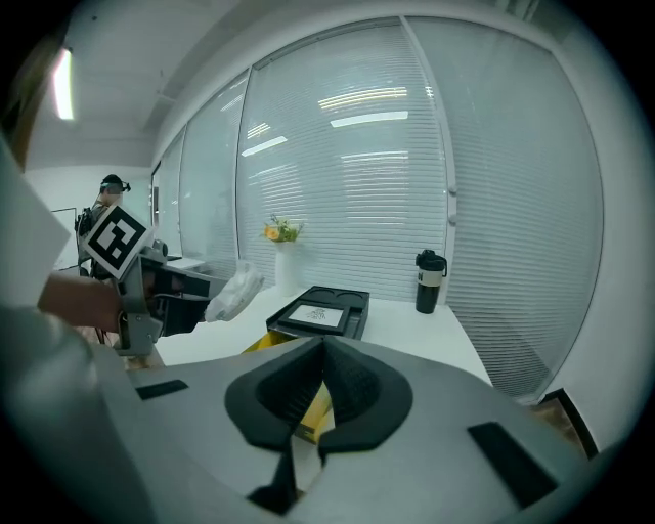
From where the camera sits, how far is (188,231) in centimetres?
118.6

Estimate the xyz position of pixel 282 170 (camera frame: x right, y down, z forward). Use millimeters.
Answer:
(-223, -438, 692)

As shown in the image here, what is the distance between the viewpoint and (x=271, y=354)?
0.076 m

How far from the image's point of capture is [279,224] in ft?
2.027

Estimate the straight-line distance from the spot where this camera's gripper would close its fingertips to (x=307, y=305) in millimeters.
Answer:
316

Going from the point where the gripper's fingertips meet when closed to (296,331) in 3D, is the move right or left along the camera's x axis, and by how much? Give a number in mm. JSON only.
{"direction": "left", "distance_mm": 62}

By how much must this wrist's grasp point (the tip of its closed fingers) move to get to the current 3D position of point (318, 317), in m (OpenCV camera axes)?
(-0.015, 0.087, 0.244)

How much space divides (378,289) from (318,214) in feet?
1.341

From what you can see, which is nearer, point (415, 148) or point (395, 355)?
point (395, 355)

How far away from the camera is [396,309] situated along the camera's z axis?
509 mm

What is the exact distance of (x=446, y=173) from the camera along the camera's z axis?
433 millimetres

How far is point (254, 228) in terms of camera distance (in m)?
0.824

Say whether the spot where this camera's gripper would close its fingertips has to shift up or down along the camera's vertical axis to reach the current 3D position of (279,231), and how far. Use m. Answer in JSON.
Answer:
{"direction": "up", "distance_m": 0.158}

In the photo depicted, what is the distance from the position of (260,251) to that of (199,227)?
2.608ft

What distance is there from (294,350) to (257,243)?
0.853 meters

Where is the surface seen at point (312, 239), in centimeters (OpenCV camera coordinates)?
(-6.9, -8.4, 69.6)

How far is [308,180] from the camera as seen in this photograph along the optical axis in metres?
0.653

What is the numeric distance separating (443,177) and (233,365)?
0.703 meters

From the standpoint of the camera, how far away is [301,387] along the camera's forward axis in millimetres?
75

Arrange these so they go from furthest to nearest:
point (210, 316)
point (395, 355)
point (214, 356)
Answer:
point (214, 356) > point (210, 316) > point (395, 355)

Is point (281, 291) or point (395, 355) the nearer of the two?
point (395, 355)

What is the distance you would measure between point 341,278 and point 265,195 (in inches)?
22.85

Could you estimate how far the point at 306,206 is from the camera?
67.8 cm

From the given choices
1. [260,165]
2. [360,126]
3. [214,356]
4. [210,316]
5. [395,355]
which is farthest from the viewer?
[260,165]

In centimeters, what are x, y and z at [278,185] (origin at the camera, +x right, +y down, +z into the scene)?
(-24.6, -36.5, 71.6)

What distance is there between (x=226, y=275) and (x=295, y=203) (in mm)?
775

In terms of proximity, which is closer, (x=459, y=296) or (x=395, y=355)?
(x=395, y=355)
